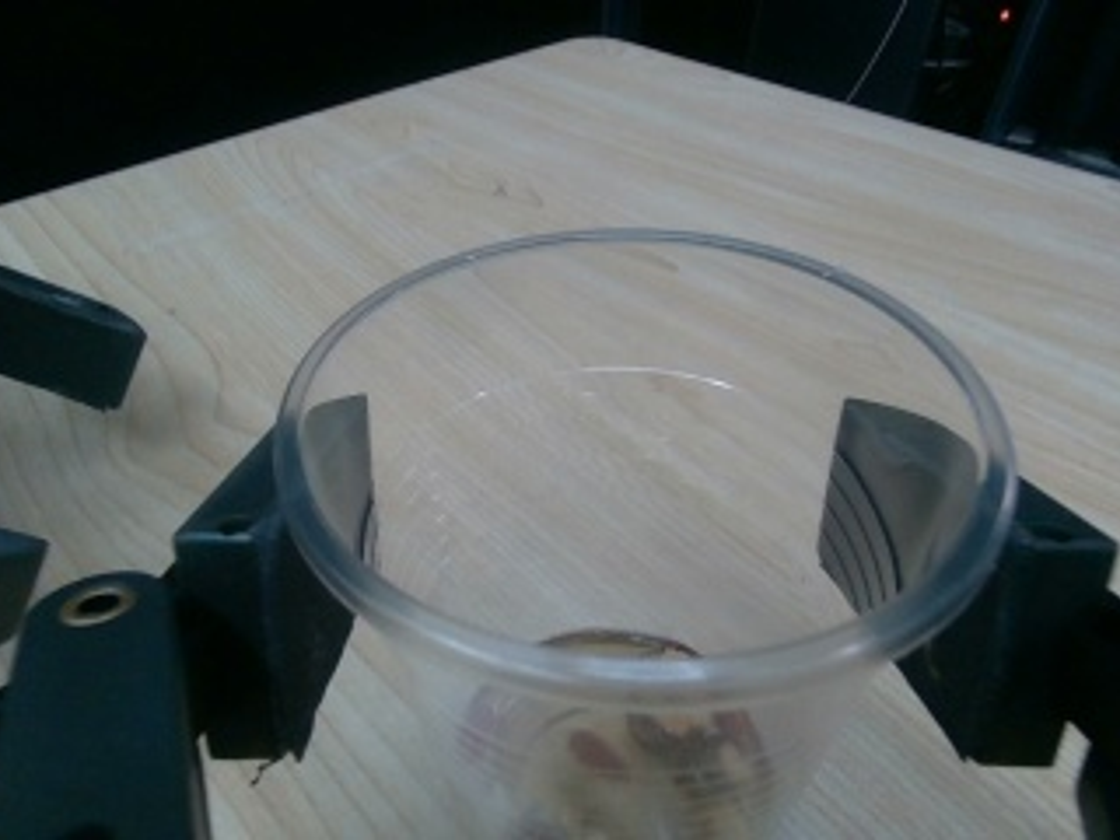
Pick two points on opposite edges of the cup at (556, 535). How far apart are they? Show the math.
Actual size ≈ 6.3 cm
Endpoints: (292, 535), (1002, 535)
Size in pixels = 1002 - 292 = 710 px
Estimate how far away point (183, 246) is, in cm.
29.9
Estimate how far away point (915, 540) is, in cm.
8.4
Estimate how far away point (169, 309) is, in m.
0.264
